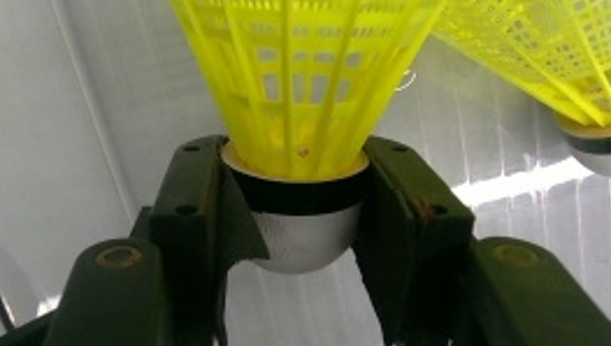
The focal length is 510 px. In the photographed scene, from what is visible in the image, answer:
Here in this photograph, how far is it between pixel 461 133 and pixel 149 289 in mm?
102

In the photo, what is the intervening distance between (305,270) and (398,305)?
23 millimetres

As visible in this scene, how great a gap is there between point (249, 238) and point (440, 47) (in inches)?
3.02

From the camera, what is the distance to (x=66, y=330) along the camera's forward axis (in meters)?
0.058

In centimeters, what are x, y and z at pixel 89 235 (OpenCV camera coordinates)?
(-5.8, 1.7, 12.9)

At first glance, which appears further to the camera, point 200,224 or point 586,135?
point 586,135

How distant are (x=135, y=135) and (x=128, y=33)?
0.025 m

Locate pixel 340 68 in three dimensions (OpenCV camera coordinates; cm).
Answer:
(0.5, -1.6, 7.9)

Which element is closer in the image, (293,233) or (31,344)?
(31,344)

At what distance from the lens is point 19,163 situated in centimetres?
12.2

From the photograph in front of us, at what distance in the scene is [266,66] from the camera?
0.079 metres

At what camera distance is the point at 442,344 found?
0.089m

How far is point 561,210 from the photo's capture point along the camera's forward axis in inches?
6.06

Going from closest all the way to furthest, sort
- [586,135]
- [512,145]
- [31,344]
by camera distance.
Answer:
1. [31,344]
2. [586,135]
3. [512,145]

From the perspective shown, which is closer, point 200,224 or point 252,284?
point 200,224

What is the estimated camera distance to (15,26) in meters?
0.116

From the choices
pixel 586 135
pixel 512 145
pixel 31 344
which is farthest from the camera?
pixel 512 145

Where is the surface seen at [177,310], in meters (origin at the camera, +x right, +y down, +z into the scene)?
(-0.021, 0.022, 0.079)

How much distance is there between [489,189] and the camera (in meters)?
0.148

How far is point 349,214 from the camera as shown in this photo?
0.099 meters

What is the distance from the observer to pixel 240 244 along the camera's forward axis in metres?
0.093

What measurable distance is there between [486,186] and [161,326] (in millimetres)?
110

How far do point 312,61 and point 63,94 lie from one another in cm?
7.4
